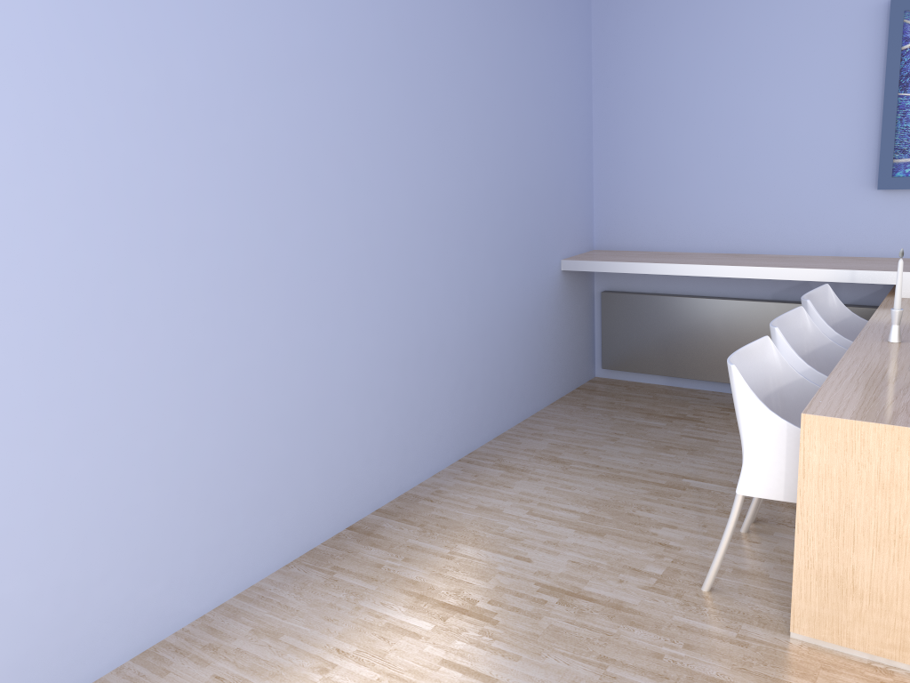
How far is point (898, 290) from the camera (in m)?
2.874
